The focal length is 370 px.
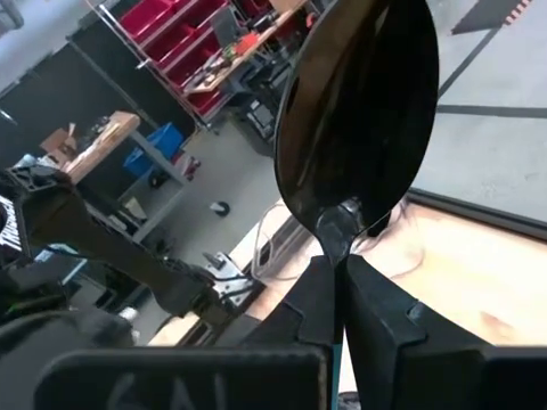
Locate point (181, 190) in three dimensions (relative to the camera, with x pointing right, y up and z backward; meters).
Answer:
(-0.742, 0.116, -3.064)

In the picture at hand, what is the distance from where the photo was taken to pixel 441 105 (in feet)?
7.190

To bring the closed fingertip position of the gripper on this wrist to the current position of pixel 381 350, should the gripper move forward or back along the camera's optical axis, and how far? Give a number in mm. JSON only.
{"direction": "back", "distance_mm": 43}

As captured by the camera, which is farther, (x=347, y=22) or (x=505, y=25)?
(x=505, y=25)

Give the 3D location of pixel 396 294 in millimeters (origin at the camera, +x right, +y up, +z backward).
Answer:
(26, -19, -76)

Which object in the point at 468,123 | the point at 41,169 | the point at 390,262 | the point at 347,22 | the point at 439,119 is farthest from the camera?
the point at 439,119

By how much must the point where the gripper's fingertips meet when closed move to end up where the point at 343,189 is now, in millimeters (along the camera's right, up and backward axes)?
(3, 24, -4)

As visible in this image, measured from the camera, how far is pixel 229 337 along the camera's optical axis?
668 millimetres

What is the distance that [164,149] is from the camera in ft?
12.127

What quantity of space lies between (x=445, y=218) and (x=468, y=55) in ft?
7.687

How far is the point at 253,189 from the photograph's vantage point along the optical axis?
2883 millimetres

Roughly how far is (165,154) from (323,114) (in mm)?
3788

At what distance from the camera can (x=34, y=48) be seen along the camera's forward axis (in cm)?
375.2

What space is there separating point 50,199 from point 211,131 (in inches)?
170.92

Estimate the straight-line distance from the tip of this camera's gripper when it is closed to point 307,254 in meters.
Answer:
0.588

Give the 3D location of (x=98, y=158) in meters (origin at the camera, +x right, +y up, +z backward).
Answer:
(-1.129, 0.299, -2.458)

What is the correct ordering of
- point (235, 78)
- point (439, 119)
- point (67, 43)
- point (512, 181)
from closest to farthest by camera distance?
point (512, 181), point (439, 119), point (235, 78), point (67, 43)

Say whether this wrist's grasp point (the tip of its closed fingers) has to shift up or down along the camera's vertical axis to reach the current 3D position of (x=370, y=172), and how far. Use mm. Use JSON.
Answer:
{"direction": "up", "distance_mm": 29}

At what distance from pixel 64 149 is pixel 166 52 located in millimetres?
1599

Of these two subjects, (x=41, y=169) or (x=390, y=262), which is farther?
(x=390, y=262)

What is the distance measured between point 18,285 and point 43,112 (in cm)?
420.2

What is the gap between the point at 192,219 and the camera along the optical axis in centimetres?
322.4

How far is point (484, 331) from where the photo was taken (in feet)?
1.324

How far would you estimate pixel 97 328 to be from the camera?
13.9 centimetres

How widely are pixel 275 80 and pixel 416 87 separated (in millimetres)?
2912

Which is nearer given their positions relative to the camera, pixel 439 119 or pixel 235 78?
pixel 439 119

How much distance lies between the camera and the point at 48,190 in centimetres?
43.6
